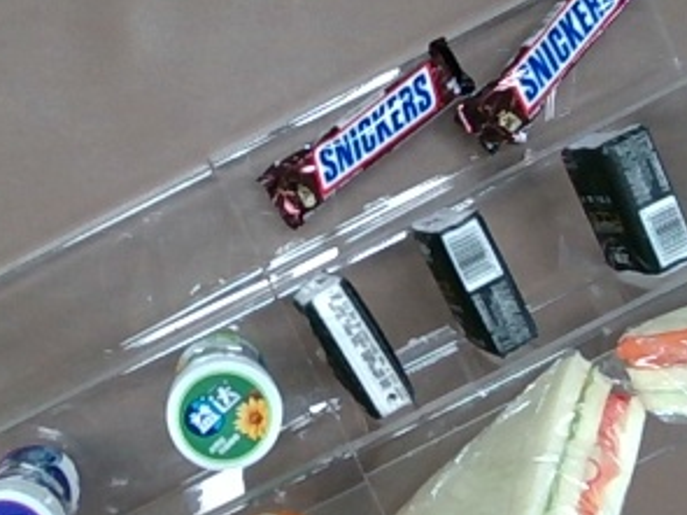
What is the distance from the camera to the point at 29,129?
56.0 centimetres

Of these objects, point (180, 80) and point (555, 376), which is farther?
point (180, 80)

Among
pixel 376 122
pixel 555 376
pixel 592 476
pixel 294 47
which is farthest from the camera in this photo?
pixel 294 47

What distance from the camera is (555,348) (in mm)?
466

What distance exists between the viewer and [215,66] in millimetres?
573

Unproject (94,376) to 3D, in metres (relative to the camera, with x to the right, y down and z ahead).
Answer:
(-0.164, 0.078, 0.573)

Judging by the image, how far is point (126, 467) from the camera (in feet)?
1.902

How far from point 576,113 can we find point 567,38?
6.0 centimetres

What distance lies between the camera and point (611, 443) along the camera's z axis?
43.5cm

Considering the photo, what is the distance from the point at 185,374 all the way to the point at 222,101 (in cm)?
21.6

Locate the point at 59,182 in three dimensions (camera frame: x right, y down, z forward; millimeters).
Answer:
(-183, -48, 565)

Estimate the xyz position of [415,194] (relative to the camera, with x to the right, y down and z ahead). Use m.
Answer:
(0.045, -0.040, 0.594)

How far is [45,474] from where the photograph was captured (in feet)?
1.511

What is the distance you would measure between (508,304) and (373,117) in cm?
14.5

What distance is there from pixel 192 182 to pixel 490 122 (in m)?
0.189

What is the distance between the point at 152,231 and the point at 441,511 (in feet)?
0.871

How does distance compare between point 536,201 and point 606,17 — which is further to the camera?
point 536,201

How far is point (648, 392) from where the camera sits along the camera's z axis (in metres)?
0.458

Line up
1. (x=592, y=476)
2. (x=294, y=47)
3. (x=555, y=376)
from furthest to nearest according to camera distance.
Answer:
(x=294, y=47) > (x=555, y=376) > (x=592, y=476)

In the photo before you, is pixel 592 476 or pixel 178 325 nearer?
pixel 592 476

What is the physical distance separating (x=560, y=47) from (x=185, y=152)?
0.237 meters

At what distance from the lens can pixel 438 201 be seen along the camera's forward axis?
595 millimetres

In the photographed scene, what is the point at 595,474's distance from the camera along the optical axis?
16.39 inches
